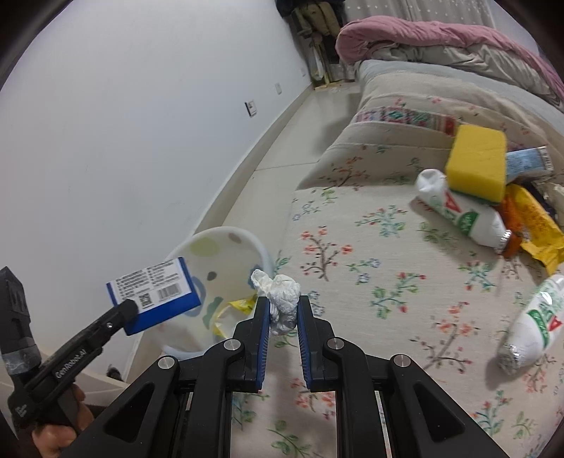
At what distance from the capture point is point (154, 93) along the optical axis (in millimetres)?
477

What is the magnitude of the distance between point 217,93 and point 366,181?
2.849 ft

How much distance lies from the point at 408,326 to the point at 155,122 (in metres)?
0.77

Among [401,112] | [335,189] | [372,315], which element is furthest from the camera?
[335,189]

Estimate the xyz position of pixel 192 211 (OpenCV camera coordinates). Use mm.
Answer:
(-317, -129, 706)

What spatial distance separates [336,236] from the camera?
21.1cm

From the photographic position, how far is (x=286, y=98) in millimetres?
1391

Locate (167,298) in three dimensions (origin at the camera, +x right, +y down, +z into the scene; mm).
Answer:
(-109, 48, 181)

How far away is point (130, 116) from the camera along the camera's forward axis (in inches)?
16.77

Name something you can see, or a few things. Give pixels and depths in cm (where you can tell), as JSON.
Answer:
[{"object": "pale blue tube", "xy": [525, 160]}, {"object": "flowered sofa cover", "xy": [369, 247], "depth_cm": 19.2}, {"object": "pink quilt", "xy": [423, 35]}, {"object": "crumpled white tissue", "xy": [282, 299], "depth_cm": 12.0}, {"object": "bin", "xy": [225, 243], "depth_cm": 31.3}, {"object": "yellow sponge", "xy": [475, 162]}]

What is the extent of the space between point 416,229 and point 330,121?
4.317ft

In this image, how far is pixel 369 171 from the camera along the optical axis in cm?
23.4

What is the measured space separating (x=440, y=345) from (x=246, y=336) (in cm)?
14.1

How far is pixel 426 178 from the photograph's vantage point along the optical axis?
0.599 feet

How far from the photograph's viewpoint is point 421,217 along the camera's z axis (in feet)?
0.63

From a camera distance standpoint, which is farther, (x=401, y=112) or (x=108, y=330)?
(x=401, y=112)

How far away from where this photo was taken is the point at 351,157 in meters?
0.23

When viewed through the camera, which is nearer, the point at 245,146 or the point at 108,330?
the point at 108,330
